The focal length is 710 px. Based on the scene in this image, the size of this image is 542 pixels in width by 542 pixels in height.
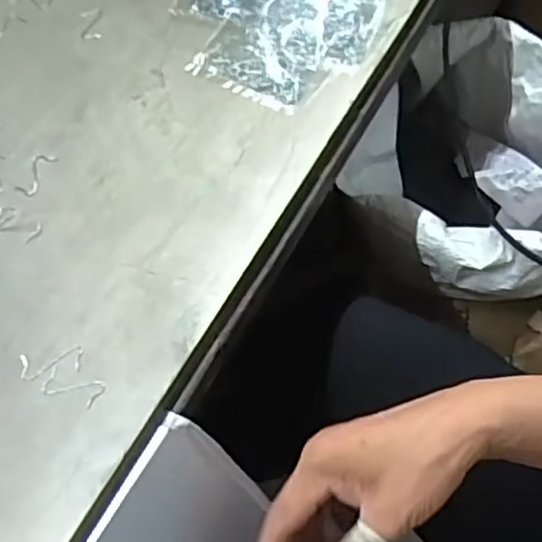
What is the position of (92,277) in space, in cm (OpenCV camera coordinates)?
(-11.0, 0.5, 46.2)

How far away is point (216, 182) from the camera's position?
49.9 cm

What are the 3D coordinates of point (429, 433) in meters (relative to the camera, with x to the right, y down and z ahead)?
(0.080, 0.082, 0.346)

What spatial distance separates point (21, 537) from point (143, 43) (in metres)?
0.380

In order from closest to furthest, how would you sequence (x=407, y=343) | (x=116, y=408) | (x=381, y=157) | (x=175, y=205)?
(x=116, y=408) < (x=175, y=205) < (x=407, y=343) < (x=381, y=157)

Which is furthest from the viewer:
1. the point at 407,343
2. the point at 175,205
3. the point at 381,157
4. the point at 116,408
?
the point at 381,157

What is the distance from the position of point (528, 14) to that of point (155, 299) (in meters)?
1.218

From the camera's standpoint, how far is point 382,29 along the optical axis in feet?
1.849

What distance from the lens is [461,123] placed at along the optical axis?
819 millimetres

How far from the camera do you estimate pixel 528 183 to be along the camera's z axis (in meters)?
0.626

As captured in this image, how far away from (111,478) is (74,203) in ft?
0.648

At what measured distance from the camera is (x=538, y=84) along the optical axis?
26.88 inches

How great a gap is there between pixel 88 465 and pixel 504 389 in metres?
0.226

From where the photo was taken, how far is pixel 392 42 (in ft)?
1.847

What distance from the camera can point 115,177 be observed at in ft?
1.664

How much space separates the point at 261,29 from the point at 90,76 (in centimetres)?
13.6

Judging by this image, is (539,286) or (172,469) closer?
(172,469)

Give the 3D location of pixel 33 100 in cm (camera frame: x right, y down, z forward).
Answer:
(-17.6, -12.8, 56.4)

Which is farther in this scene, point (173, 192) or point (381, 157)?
point (381, 157)

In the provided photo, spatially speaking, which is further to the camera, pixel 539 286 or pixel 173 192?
pixel 539 286

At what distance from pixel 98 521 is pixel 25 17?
42.9 centimetres

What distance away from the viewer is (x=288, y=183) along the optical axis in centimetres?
49.0

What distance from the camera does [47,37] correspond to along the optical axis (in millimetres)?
608
